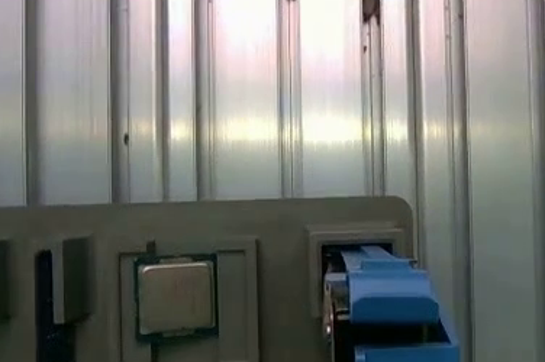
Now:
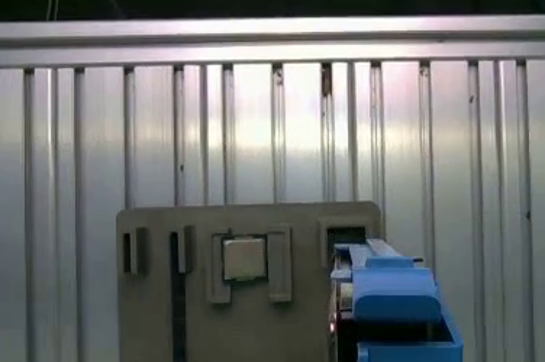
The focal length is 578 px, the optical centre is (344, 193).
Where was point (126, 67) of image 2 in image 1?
out of view
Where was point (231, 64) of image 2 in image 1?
out of view
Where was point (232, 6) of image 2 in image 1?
out of view
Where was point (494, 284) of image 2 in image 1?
out of view
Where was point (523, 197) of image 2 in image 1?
out of view
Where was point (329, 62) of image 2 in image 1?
out of view
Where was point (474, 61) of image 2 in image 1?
out of view
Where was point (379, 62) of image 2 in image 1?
out of view
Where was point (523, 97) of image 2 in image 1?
out of view
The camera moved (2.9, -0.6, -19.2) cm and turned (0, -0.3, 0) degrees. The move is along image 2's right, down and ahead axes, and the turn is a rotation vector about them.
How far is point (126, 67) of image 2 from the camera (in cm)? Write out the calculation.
Same point in image 1: out of view, so can't triangulate
Depth by eye ≈ 46.6 cm
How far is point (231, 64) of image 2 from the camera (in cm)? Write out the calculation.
Same point in image 1: out of view, so can't triangulate
Depth by eye ≈ 47.0 cm
